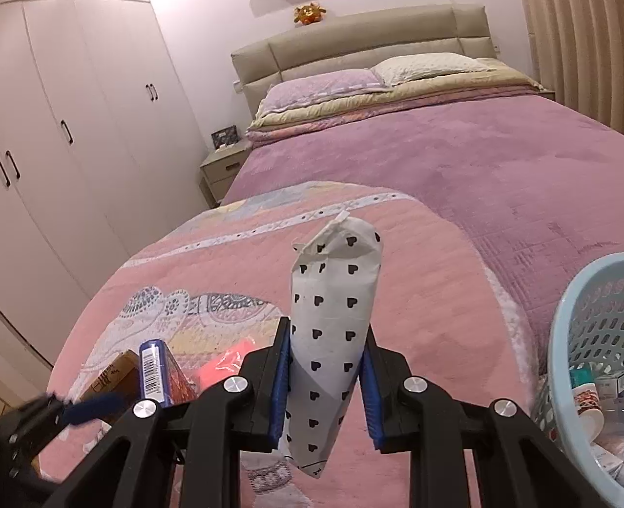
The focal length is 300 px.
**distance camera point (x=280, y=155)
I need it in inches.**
50.3

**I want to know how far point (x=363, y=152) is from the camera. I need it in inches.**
40.4

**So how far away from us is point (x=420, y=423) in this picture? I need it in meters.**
0.063

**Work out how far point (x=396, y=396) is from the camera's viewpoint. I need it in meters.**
0.075

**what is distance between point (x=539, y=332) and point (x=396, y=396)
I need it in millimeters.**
409

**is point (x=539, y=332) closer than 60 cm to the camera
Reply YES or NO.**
YES.

